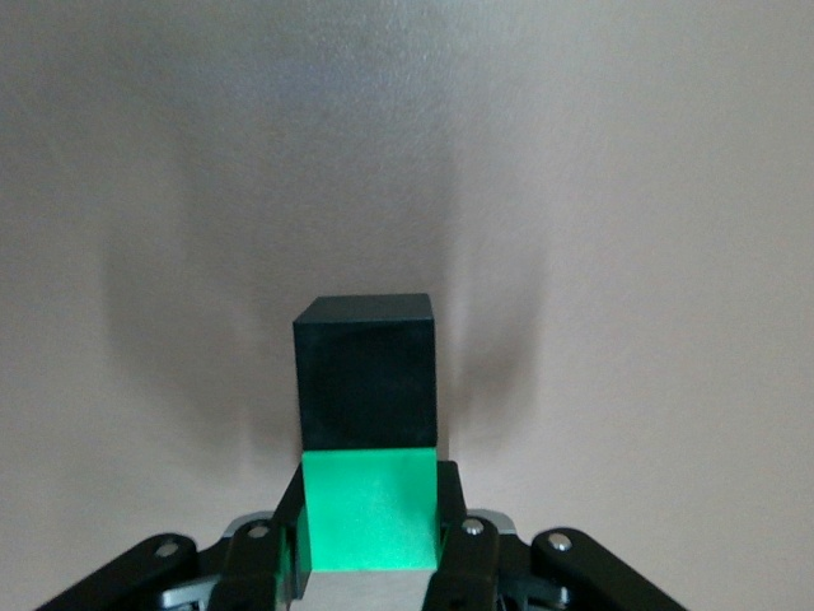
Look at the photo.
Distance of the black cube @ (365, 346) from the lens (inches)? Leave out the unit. 4.8
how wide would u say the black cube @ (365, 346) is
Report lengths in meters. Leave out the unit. 0.035
